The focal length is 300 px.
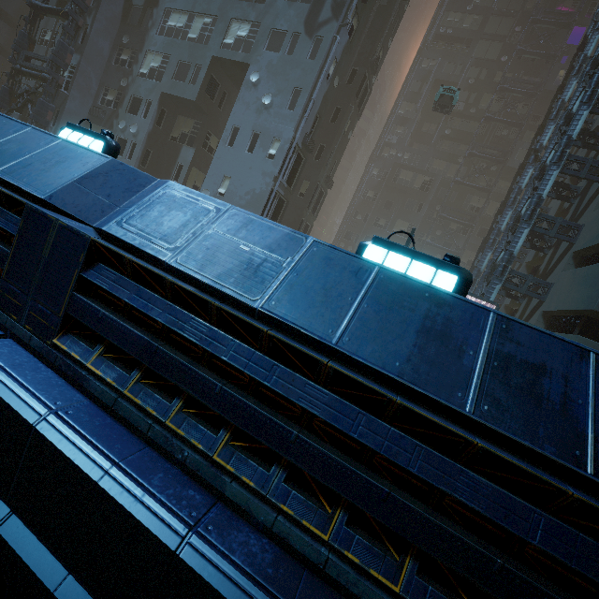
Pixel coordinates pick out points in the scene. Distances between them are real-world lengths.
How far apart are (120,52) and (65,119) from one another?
20.6ft

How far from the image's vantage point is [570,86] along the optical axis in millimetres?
19484

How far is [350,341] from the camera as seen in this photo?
2.18 m

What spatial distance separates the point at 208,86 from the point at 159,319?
76.2 feet

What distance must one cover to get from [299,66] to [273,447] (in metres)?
21.0

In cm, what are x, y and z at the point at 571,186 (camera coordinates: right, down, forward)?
(1496, -621, 1648)

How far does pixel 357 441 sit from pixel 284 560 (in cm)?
92

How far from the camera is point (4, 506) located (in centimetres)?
250

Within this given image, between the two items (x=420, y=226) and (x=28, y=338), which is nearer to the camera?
(x=28, y=338)

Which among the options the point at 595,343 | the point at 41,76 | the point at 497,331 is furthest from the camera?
the point at 41,76

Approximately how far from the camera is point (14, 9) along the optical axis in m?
30.8

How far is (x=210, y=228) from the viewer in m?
2.89

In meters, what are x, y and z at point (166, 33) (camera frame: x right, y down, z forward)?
(-9.18, -18.34, 20.62)

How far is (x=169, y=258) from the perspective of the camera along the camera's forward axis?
2660 mm

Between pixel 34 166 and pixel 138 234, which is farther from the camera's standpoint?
pixel 34 166

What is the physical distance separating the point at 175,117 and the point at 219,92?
12.3 ft

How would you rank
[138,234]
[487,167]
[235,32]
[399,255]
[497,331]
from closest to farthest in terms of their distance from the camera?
[497,331], [138,234], [399,255], [235,32], [487,167]

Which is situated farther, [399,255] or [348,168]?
[348,168]

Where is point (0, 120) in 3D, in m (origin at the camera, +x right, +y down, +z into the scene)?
(-4.21, -2.52, 4.22)

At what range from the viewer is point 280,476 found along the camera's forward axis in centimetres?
221

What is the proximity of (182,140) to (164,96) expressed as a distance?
2856 mm

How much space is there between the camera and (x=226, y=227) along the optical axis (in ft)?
9.50

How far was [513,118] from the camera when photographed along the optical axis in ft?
117
